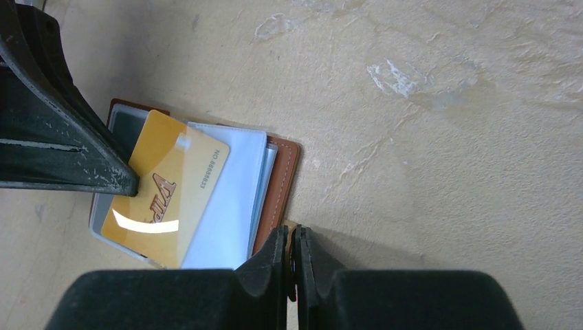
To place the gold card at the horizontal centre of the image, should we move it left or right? Right
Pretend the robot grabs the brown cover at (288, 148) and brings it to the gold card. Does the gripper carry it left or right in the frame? Left
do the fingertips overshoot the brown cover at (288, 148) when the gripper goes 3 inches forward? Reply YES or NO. YES
